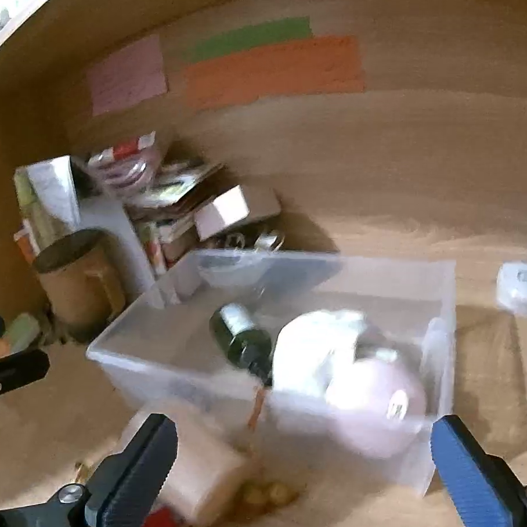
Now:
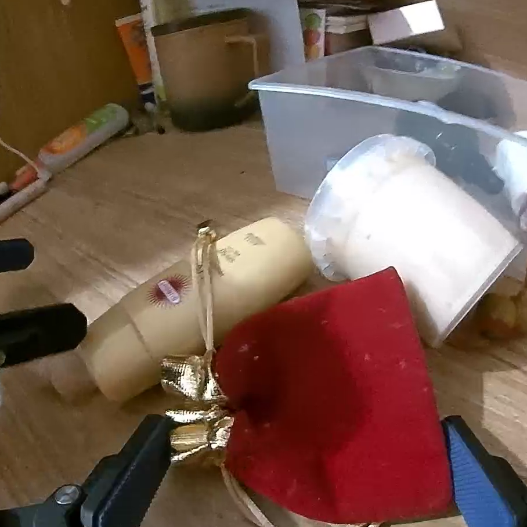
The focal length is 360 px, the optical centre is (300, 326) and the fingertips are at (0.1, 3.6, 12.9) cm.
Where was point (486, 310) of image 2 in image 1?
[241, 497]
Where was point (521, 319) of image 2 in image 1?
[270, 498]
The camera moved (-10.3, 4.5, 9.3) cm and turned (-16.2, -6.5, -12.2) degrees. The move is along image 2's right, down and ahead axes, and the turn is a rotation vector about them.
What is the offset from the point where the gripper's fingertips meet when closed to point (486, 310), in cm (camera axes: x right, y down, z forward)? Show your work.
Same point in image 1: (241, 497)
Lens distortion: too large to triangulate
Estimated depth ≈ 13.2 cm
Right of the camera ≈ 7.5 cm
Down from the camera ≈ -0.6 cm
Offset = (right, down, depth) - fingertips = (7.5, -0.6, 13.2) - (0.1, 3.6, 12.9) = (7.4, -4.2, 0.3) cm
Would the fingertips close on that exact spot? no
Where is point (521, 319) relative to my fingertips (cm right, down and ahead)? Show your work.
Same point in image 1: (270, 498)
Lens distortion: too large to triangulate
Estimated depth ≈ 13.2 cm
Right of the camera ≈ 9.4 cm
Down from the camera ≈ -0.3 cm
Offset = (right, down, depth) - fingertips = (9.4, -0.3, 13.2) - (0.1, 3.6, 12.9) = (9.3, -3.9, 0.3) cm
Would the fingertips close on that exact spot? no
